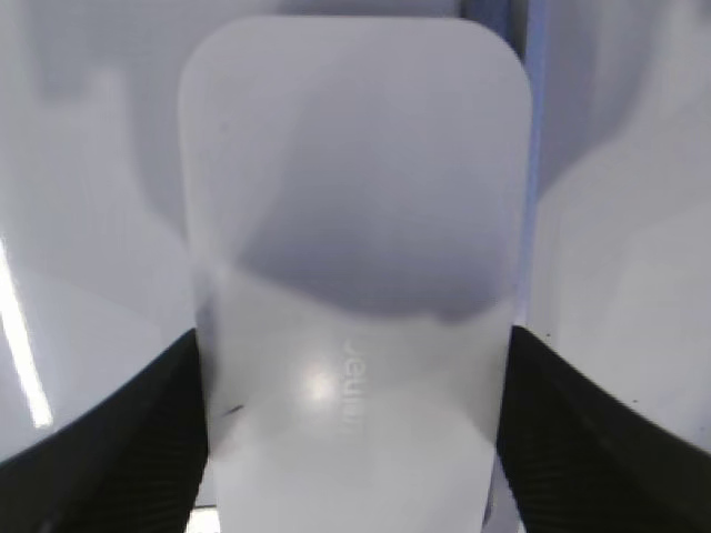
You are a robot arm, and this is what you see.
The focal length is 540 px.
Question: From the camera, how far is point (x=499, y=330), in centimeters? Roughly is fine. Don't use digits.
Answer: ten centimetres

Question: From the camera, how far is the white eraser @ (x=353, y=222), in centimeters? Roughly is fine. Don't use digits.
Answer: ten centimetres

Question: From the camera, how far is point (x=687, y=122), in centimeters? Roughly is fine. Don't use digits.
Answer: thirteen centimetres

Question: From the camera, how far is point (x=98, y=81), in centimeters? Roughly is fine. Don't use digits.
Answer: twelve centimetres

